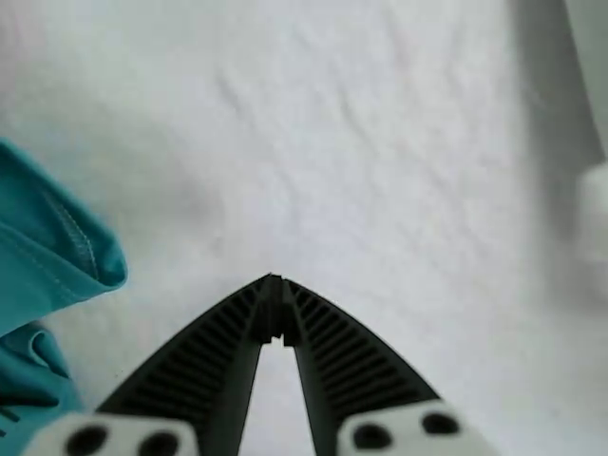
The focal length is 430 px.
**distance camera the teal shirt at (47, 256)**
139 mm

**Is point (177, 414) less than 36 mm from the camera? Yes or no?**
no

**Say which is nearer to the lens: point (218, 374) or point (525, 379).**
point (218, 374)

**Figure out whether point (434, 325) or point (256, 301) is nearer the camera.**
point (256, 301)

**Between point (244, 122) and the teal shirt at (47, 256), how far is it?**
77 mm

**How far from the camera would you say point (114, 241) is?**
153 mm

